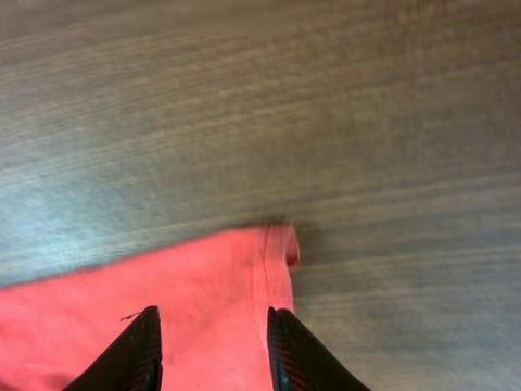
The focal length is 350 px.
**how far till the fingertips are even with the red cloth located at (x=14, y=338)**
6.0 cm

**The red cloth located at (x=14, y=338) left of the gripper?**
Yes

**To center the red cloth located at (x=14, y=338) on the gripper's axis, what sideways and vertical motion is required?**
10.7 cm to the left / 7.1 cm down

